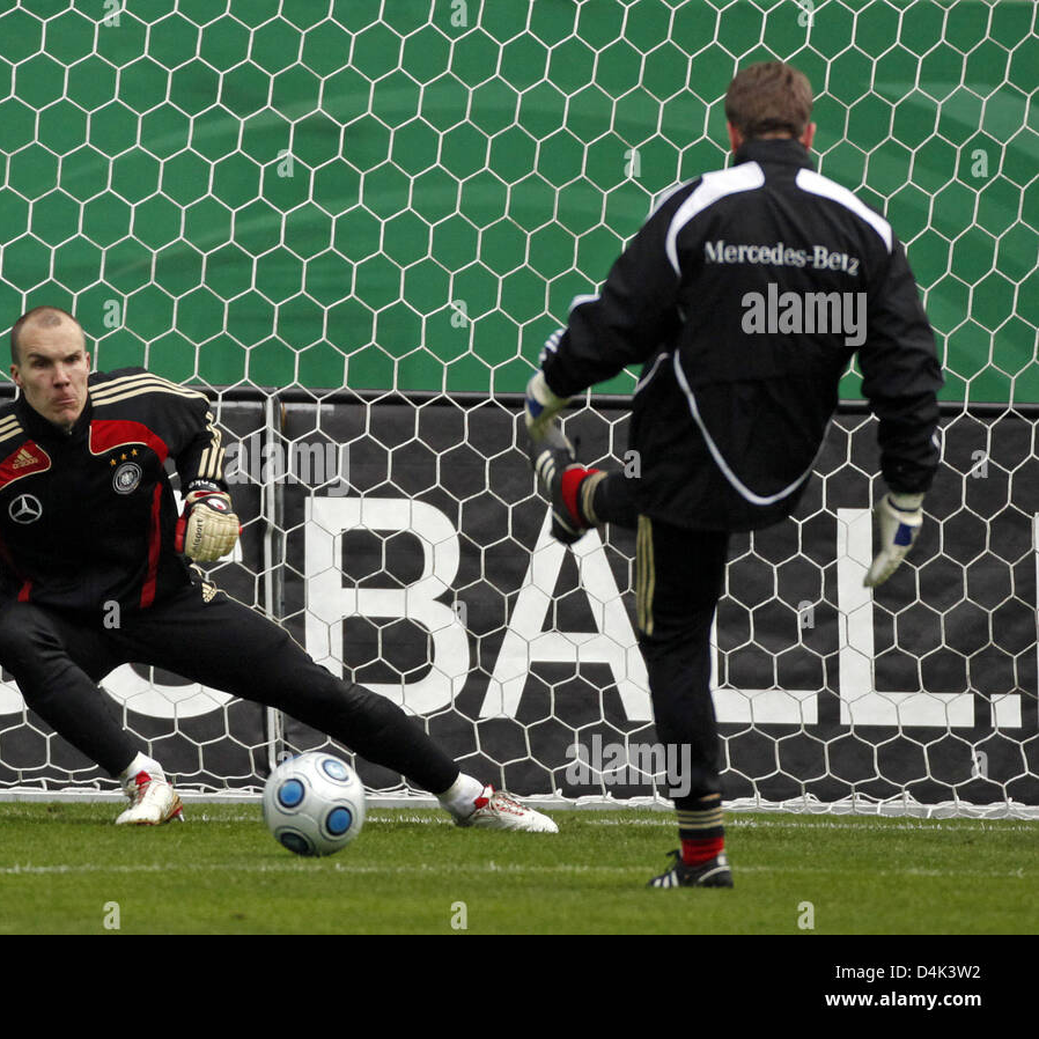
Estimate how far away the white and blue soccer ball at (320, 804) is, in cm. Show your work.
Edge pixels: (314, 751), (314, 856)
Physical size ~ 21.7 cm
Size in pixels = 856 - 751 = 105 px
Focal length ~ 3780 px
Depth = focal length * physical size / size in pixels = 3780 * 21.7 / 105 = 781.2 cm
